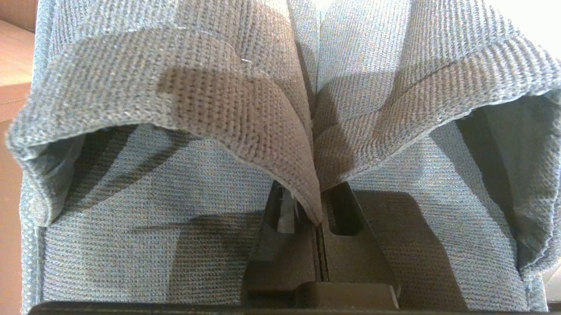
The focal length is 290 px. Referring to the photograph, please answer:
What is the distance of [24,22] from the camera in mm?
349

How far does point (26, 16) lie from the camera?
0.343m
